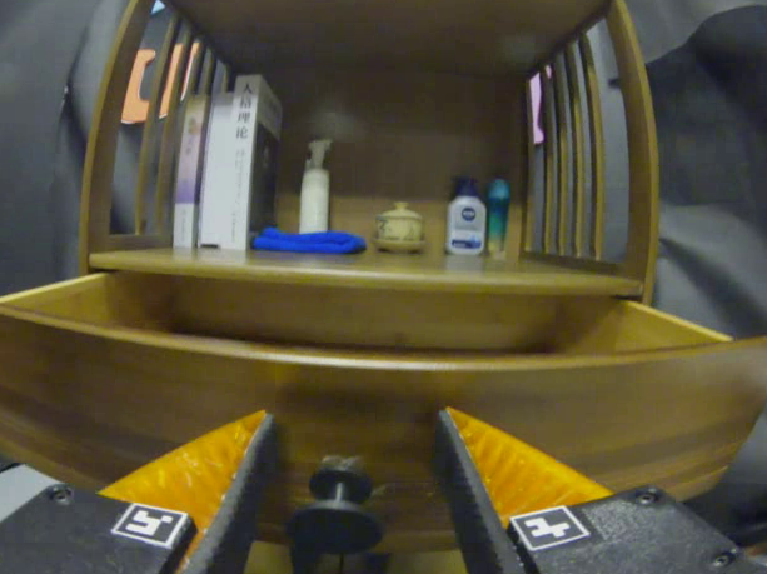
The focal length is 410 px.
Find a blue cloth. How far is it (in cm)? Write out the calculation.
Location: (330, 241)
Edge pixels: (256, 238), (365, 244)
Span in the image = √((365 - 256)² + (244 - 238)²) = 109 px
Actual span ≈ 14.5 cm
Distance from the camera = focal length · actual span / span in the image = 410 · 14.5 / 109 = 54.5 cm
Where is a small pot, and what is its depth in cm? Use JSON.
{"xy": [397, 238], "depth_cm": 58.9}
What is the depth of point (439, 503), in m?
0.147
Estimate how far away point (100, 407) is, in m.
0.148
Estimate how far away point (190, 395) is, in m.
0.145
